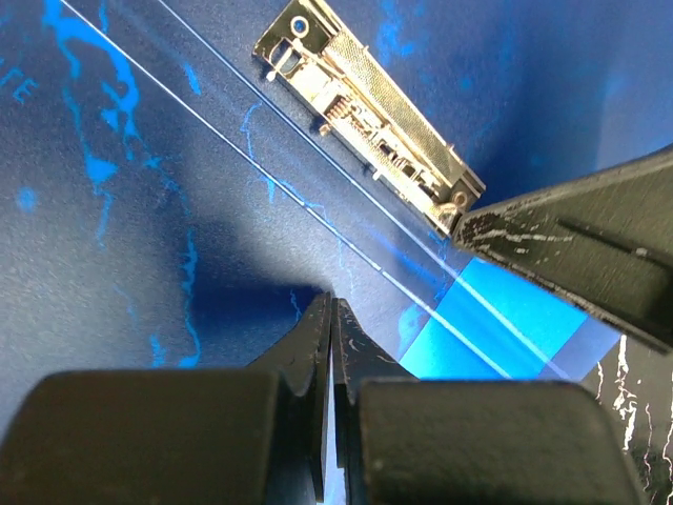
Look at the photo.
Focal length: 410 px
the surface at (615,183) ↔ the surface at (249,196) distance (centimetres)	11.7
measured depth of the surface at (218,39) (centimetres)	12.8
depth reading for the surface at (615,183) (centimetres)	12.7
